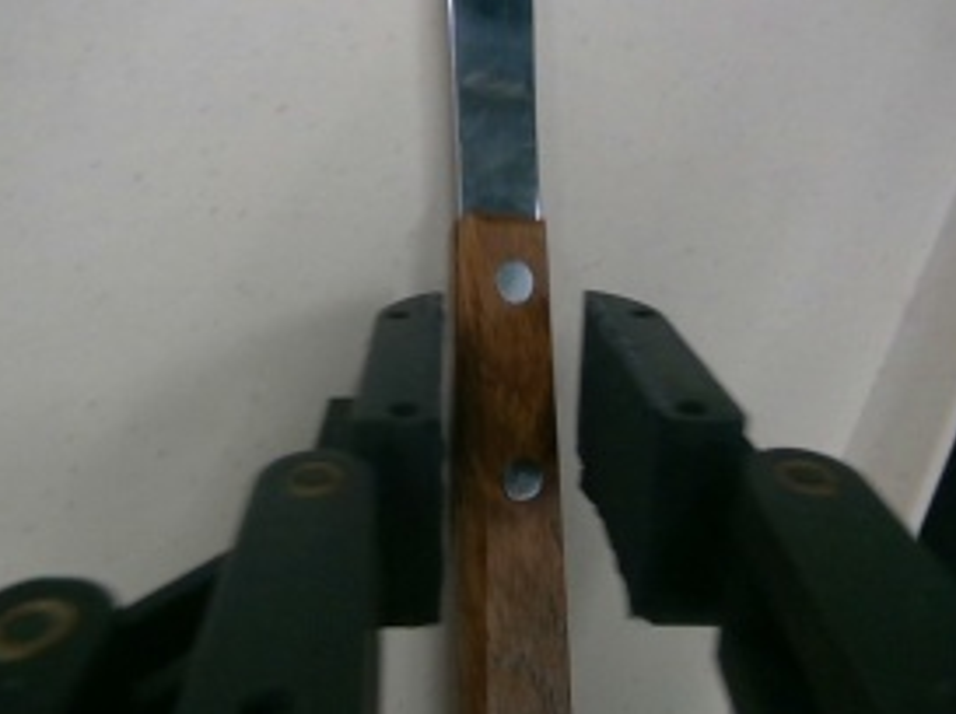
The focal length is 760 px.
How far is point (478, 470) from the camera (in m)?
0.092
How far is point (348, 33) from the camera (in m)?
0.112
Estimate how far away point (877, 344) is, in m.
0.142
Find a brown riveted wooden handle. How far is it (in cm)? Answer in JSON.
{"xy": [506, 530], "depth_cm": 9.2}
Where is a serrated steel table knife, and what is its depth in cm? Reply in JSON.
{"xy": [506, 460], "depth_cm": 9.3}
